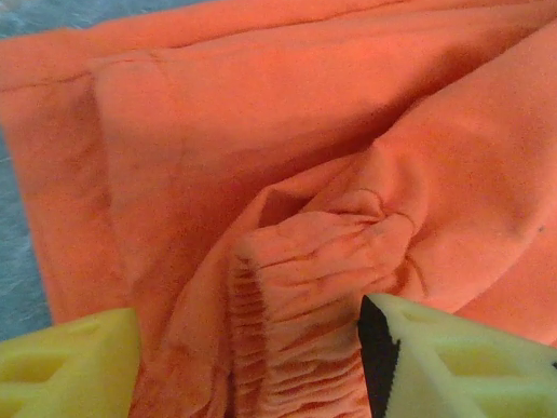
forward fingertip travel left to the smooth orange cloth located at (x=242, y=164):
41 mm
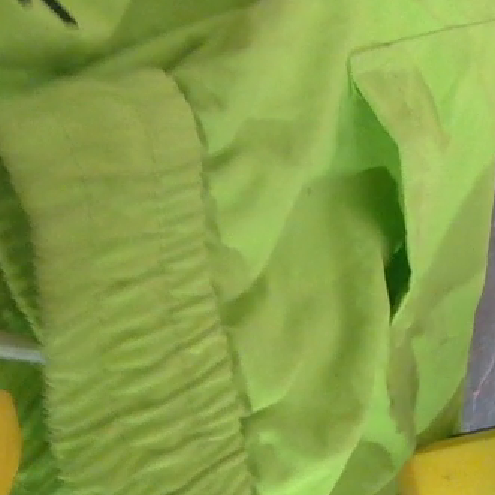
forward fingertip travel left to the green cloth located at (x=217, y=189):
74 mm
